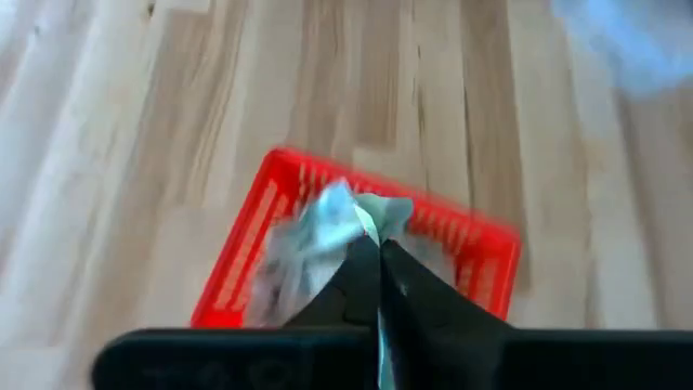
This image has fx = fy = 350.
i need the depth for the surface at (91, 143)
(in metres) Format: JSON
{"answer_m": 0.255}
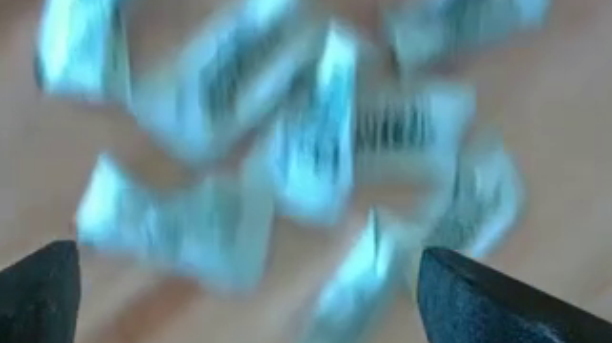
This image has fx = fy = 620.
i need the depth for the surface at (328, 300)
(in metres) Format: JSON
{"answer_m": 0.221}
